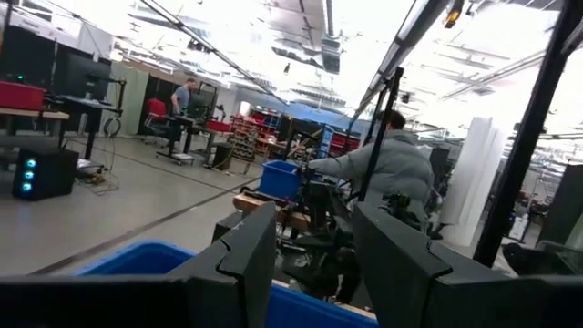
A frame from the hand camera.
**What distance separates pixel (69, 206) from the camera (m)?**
2.92 meters

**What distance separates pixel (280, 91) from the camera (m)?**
5.87 meters

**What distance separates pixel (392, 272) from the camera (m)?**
0.08 meters

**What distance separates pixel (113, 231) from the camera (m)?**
2.68 meters

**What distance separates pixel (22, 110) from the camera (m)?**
2.73 meters

